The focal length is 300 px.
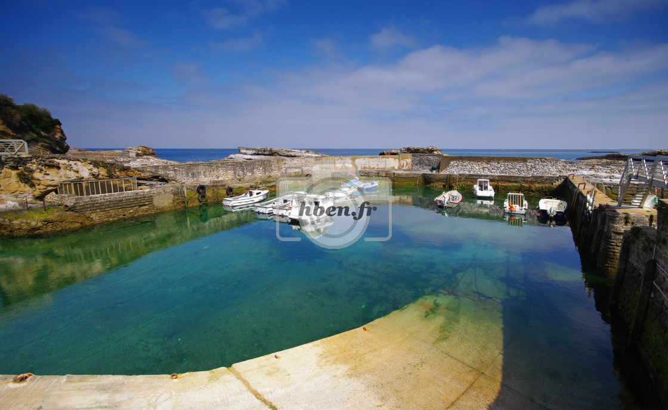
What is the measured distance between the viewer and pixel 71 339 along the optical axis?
6414mm

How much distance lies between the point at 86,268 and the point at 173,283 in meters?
3.95

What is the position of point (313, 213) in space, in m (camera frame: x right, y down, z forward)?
(-1.09, 0.44, 15.94)

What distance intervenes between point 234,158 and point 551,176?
93.3 ft

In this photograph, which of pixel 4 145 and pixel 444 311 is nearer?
pixel 444 311

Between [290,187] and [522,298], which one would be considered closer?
[522,298]

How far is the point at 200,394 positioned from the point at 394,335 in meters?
3.24

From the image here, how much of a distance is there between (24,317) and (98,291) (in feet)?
5.20

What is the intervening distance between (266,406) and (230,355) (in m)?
2.54

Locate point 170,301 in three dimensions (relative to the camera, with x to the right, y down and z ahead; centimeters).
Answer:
(-438, 258, 805)

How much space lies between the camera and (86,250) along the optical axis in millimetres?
12148

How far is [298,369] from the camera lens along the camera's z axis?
4289 mm

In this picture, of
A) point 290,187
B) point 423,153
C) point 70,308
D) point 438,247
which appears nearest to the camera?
point 70,308

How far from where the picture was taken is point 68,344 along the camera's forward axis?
625 cm

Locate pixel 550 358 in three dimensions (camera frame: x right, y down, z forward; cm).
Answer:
(367, 261, 508)

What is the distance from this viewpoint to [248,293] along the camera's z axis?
838 cm

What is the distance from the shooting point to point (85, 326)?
6938 mm

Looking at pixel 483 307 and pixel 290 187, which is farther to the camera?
pixel 290 187

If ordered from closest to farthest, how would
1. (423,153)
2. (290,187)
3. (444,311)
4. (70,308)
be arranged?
(444,311), (70,308), (290,187), (423,153)

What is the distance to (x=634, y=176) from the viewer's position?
26.7 ft

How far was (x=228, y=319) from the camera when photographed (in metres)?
7.08

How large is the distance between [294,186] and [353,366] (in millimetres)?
21540

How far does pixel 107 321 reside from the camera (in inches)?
281
